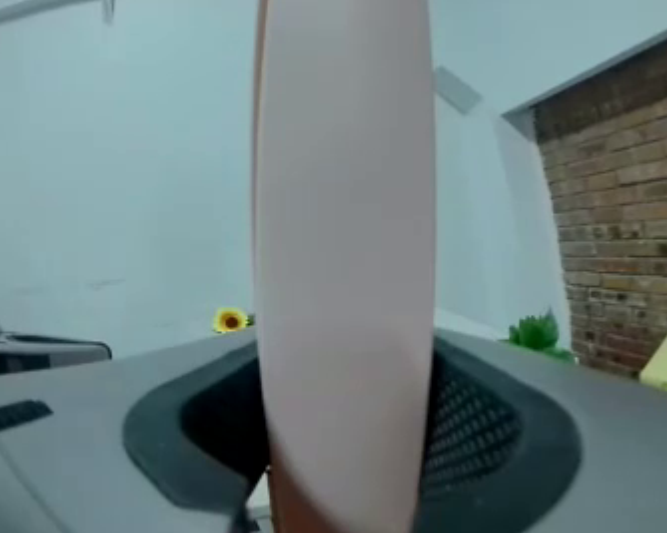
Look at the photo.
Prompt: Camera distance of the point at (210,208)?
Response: About 35.9 inches.

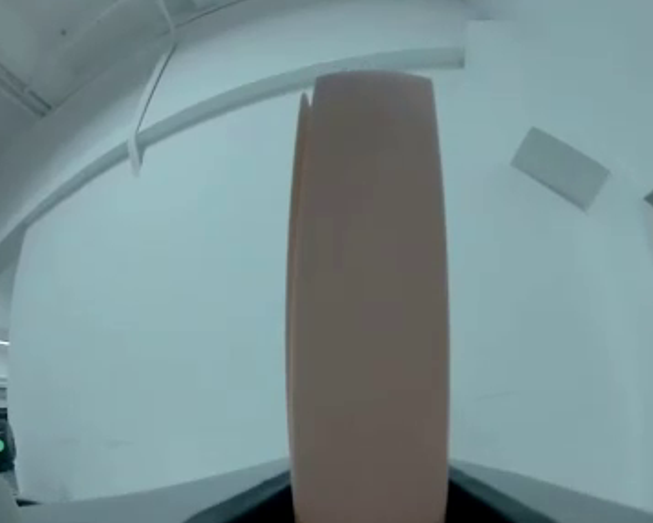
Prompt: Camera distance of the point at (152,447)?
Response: About 23.3 inches.

